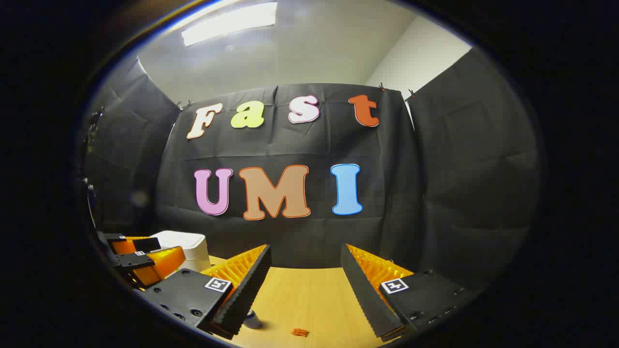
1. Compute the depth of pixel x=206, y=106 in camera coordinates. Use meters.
about 0.972 m
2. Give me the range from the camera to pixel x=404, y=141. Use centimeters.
about 79.3 cm
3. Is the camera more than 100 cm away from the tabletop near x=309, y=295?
no
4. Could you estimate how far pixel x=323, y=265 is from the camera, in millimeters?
about 733 mm
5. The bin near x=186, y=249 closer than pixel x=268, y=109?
yes
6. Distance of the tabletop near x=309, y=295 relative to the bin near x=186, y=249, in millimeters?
about 481 mm
